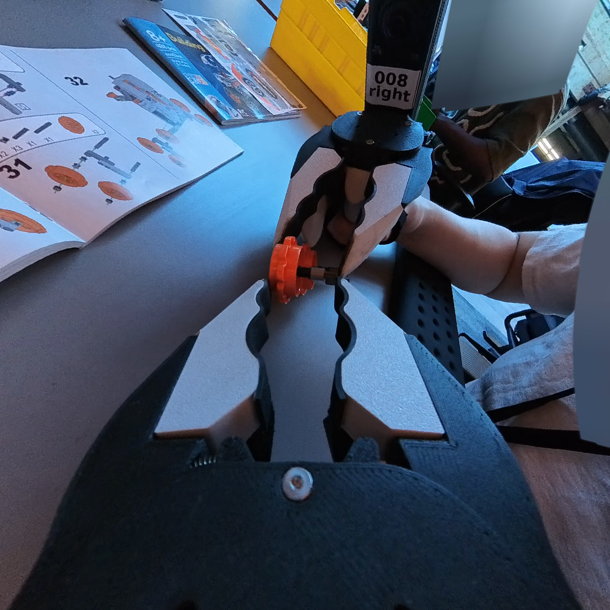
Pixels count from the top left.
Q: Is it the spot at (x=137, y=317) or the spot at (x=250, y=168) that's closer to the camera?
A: The spot at (x=137, y=317) is nearer the lens.
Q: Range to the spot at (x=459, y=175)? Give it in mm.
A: About 984 millimetres from the camera.
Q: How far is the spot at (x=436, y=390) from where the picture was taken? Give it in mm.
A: Looks like 73 millimetres.
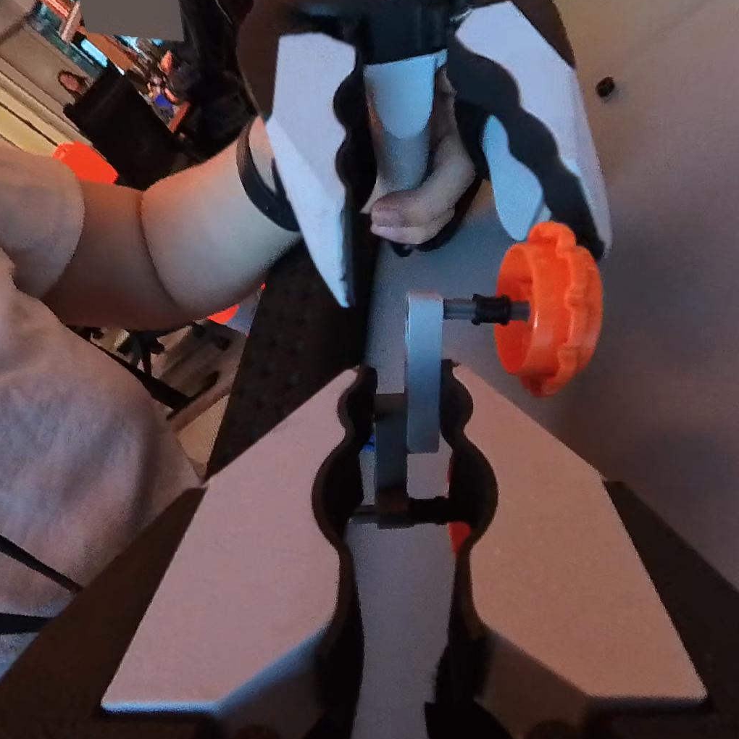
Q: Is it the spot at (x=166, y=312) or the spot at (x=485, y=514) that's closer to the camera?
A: The spot at (x=485, y=514) is nearer the lens.
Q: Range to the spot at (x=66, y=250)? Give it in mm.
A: About 425 millimetres from the camera.
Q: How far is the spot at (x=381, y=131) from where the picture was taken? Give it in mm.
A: Looks like 242 millimetres.
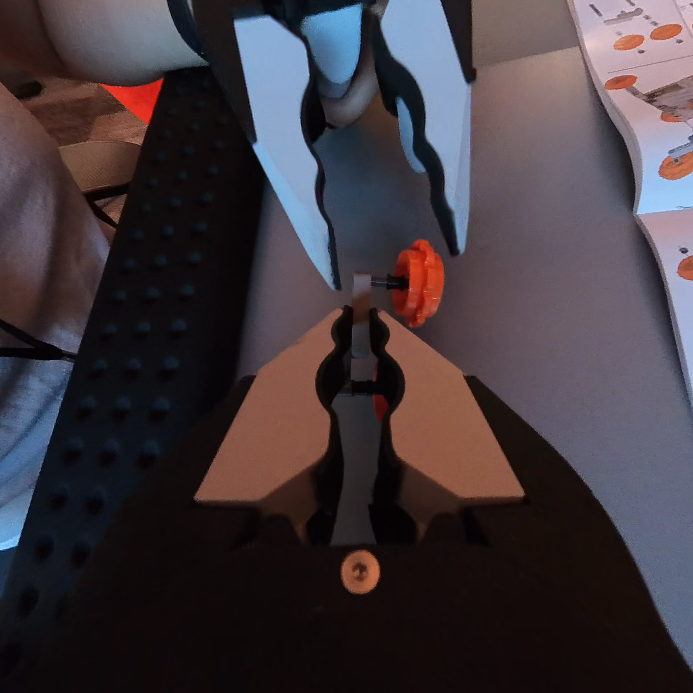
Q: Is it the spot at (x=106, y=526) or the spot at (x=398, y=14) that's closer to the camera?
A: The spot at (x=398, y=14) is nearer the lens.
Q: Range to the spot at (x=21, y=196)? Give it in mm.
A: About 216 millimetres from the camera.
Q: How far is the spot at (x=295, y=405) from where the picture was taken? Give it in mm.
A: Looks like 87 millimetres.
